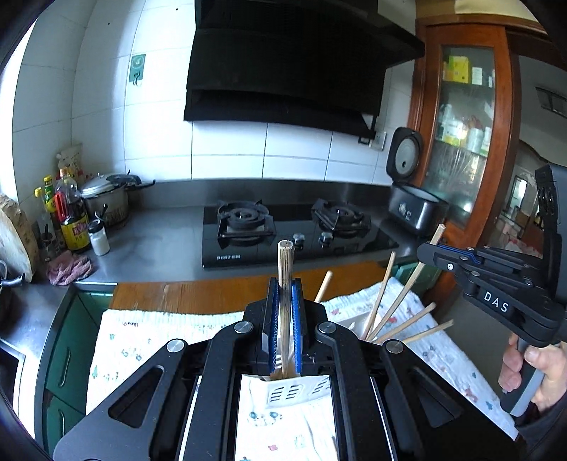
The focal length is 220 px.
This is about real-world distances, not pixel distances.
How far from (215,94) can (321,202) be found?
0.66 metres

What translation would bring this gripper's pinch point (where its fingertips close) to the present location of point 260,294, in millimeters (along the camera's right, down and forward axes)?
(-62, 124, 381)

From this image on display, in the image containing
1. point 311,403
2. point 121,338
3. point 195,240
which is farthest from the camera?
point 195,240

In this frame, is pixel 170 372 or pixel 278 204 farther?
pixel 278 204

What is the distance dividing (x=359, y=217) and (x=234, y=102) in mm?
716

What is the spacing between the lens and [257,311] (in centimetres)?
9.7

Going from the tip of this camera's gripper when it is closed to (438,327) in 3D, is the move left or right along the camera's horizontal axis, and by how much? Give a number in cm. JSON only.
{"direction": "right", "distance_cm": 18.6}

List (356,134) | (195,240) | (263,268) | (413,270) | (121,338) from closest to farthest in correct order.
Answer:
(121,338) → (263,268) → (195,240) → (413,270) → (356,134)

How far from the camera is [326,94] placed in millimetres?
812

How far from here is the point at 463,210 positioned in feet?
2.92

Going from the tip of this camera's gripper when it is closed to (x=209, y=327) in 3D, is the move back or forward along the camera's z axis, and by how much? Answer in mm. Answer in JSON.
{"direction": "forward", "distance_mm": 265}

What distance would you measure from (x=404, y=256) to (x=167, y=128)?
1.11 metres

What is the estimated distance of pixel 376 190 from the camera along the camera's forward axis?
1223mm

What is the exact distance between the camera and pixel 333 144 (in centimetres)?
103.5

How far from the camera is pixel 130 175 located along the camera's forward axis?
645 millimetres

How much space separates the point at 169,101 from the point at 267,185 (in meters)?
0.61

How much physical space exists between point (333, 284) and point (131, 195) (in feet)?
3.01

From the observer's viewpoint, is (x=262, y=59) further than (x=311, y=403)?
Yes

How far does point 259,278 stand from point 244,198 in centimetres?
53.6

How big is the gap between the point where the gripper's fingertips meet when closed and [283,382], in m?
0.15

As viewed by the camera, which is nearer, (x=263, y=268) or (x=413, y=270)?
(x=263, y=268)

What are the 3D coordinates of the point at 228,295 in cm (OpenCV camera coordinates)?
(-13.8, 15.8, 49.2)

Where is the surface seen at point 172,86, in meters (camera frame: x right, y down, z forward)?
(-0.477, -0.596, 0.679)

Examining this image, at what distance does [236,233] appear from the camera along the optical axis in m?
0.74

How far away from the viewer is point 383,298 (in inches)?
20.70

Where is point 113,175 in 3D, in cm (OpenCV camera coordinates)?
(-67.4, -20.9, 64.1)

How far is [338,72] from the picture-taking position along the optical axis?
0.77 metres
